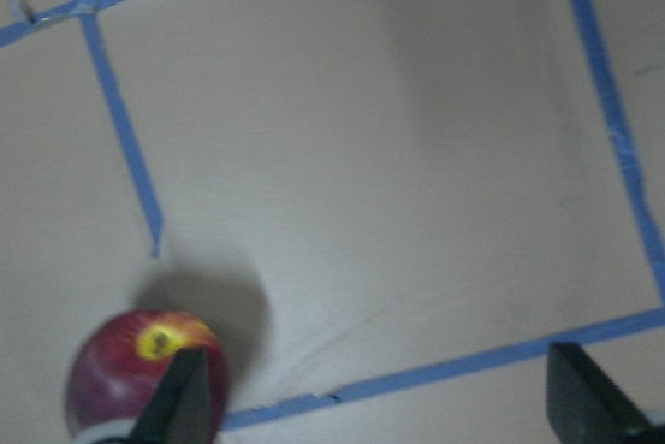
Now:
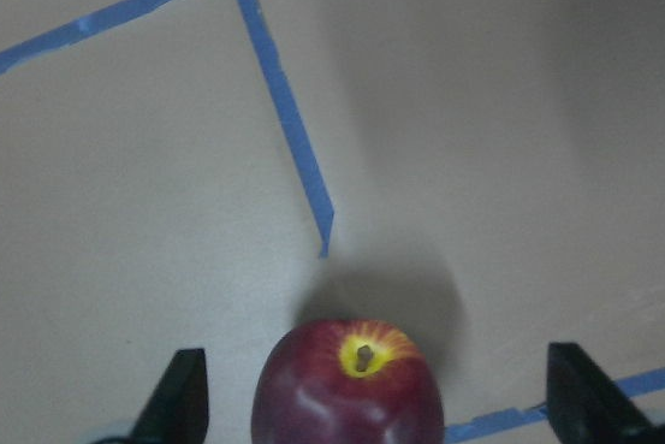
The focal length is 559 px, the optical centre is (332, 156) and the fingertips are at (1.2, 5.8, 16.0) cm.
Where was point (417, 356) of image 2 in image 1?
[207, 344]
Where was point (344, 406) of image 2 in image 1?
[136, 382]
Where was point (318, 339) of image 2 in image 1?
[121, 326]
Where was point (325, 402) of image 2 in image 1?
[115, 379]
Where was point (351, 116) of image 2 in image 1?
[178, 138]
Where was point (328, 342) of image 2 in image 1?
[130, 328]
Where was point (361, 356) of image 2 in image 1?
[156, 341]
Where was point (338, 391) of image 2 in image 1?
[132, 370]
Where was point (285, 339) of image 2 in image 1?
[101, 327]
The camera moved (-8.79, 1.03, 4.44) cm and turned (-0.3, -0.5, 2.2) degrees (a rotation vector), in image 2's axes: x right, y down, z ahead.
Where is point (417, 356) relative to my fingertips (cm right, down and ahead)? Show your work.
In image 1: (207, 344)
Lens distortion: small
With the camera's turn undone = (207, 344) rotated by (0.3, 0.5, -2.2) degrees = (220, 345)
Shift in x = 220 - 417 = -197 px
Pixels from centre = 220 - 332 = -112 px
Depth = (focal length * move right - pixels from centre * move ahead) / shift = (559 * (-8.79) - (-112) * 4.44) / (-197) = (-4913.61 - (-497.28)) / (-197) = -4416.33 / (-197) = 22.4 cm
Right of the camera = (x - centre x) * depth / focal length = (417 - 332) * 22.4 / 559 = 3.4 cm
Down from the camera = (y - centre y) * depth / focal length = (356 - 156) * 22.4 / 559 = 8.0 cm
From the fingertips = (right, down, depth) - fingertips = (3.4, 8.0, 22.4) - (1.2, 5.8, 16.0) = (2.2, 2.2, 6.4) cm
Between the fingers? no
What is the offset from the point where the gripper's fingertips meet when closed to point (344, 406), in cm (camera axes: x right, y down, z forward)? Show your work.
In image 1: (136, 382)
Lens distortion: small
With the camera's turn undone = (136, 382) rotated by (0.3, 0.5, -2.2) degrees = (151, 385)
Shift in x = 151 - 344 = -193 px
Pixels from centre = 151 - 332 = -181 px
Depth = (focal length * move right - pixels from centre * move ahead) / shift = (559 * (-8.79) - (-181) * 4.44) / (-193) = (-4913.61 - (-803.64)) / (-193) = -4109.97 / (-193) = 21.3 cm
Right of the camera = (x - centre x) * depth / focal length = (344 - 332) * 21.3 / 559 = 0.5 cm
Down from the camera = (y - centre y) * depth / focal length = (406 - 156) * 21.3 / 559 = 9.5 cm
From the fingertips = (right, down, depth) - fingertips = (0.5, 9.5, 21.3) - (1.2, 5.8, 16.0) = (-0.7, 3.7, 5.3) cm
Between the fingers? no
